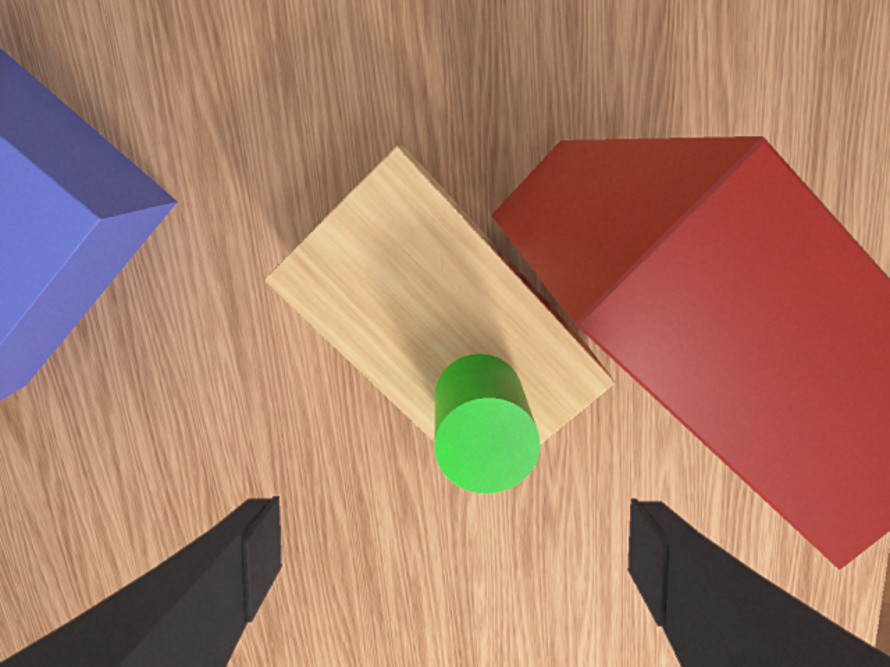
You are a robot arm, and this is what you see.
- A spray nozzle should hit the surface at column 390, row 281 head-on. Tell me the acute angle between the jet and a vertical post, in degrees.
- About 0 deg.
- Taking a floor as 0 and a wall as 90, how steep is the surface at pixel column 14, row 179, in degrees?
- About 0 deg.
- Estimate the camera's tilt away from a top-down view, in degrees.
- About 17 deg.
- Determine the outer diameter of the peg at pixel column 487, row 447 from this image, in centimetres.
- About 4.1 centimeters.
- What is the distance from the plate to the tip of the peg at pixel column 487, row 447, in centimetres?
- About 5.1 centimeters.
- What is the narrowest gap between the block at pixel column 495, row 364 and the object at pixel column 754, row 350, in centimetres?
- About 0.9 centimeters.
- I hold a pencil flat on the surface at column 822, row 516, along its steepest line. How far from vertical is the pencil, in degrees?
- About 90 deg.
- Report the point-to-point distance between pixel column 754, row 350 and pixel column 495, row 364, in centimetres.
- About 14.8 centimeters.
